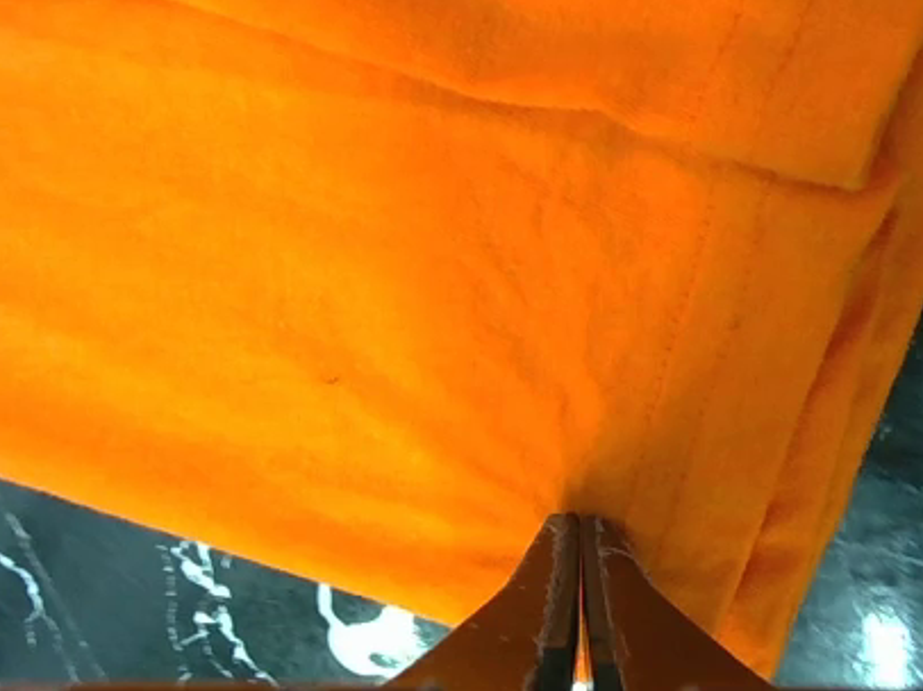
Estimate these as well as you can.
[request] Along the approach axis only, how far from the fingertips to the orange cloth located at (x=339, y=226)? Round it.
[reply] 1 inch.
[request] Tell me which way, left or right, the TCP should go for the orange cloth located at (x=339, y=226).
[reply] Left.
